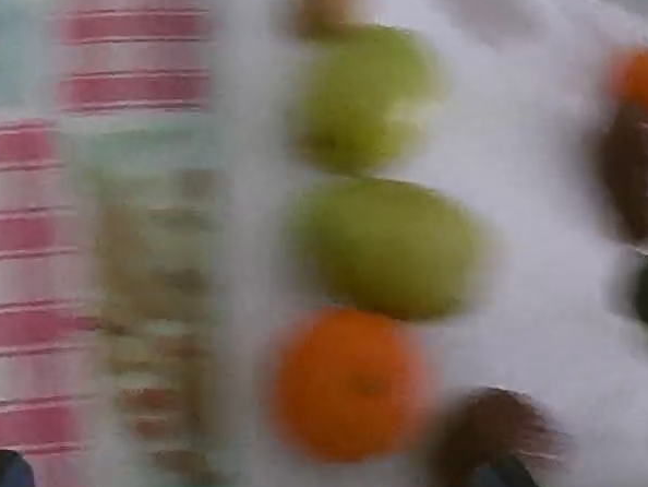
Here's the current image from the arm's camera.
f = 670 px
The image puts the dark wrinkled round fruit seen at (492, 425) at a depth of 6.6 inches.
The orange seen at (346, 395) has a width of 1.5 inches.
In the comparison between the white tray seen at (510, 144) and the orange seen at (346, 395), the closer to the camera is the orange.
